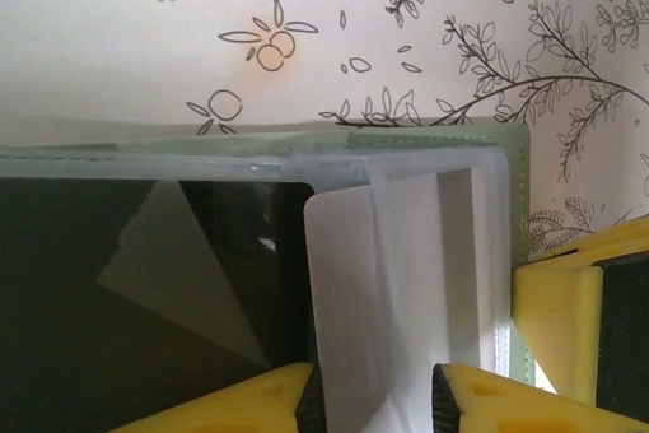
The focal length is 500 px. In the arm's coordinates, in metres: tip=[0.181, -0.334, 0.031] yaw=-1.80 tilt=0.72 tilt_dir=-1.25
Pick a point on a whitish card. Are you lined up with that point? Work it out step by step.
Whitish card: pixel (378, 293)
Where the gripper would land if it went straight down: (365, 377)
Gap right in the picture ≈ 0.004 m
Gap up in the picture ≈ 0.016 m
Picture right, in the arm's axes = (cos(yaw), sin(yaw)) = (cos(-1.80), sin(-1.80)) = (-0.227, -0.974)
Picture up, in the arm's axes = (-sin(yaw), cos(yaw)) = (0.974, -0.227)
Move = gap right × picture right + gap up × picture up = 0.004 × (-0.227, -0.974) + 0.016 × (0.974, -0.227) = (0.015, -0.008) m
New position = tip + move = (0.181, -0.334) + (0.015, -0.008) = (0.196, -0.342) m
Distance to move = √(0.015² + (-0.008)²) = 0.017 m
Lined up (within 0.02 m)? 0.017 < 0.02, so yes
